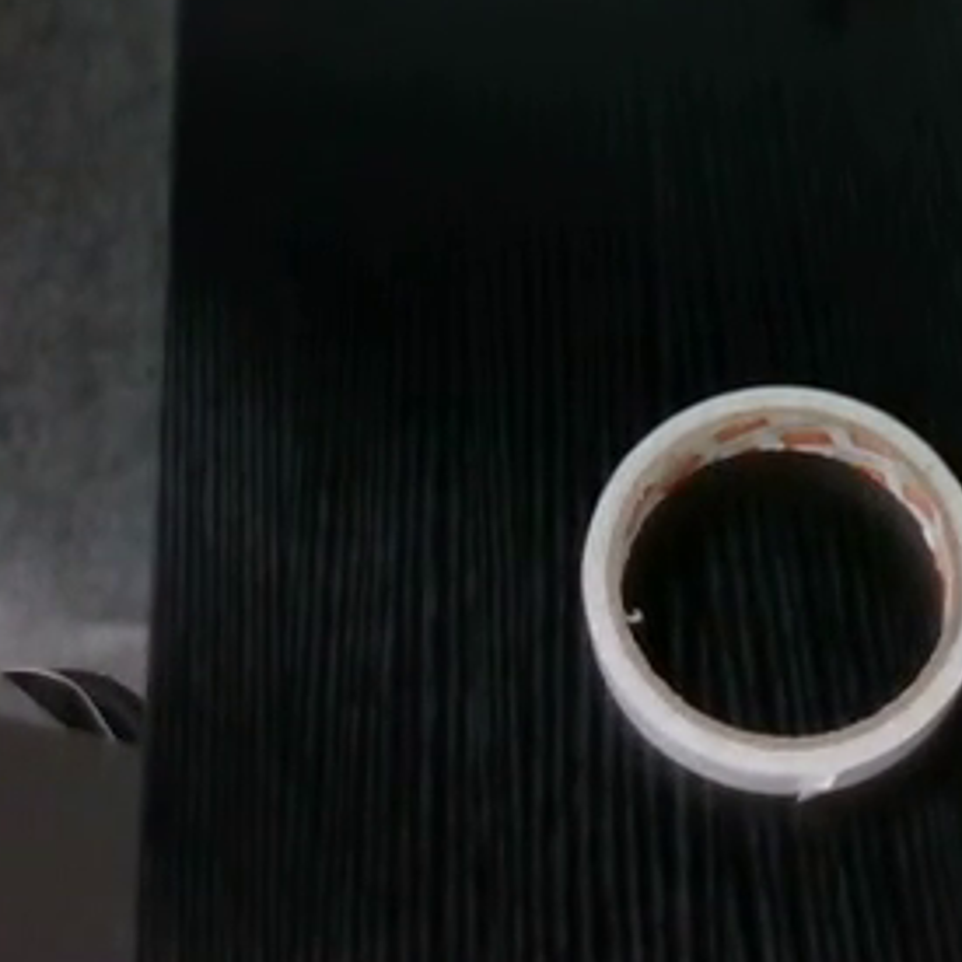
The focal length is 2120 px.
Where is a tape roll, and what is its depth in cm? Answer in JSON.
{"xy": [753, 421], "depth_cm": 51.1}
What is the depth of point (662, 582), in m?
0.506
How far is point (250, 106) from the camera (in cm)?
57.1
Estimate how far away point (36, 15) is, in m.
1.397
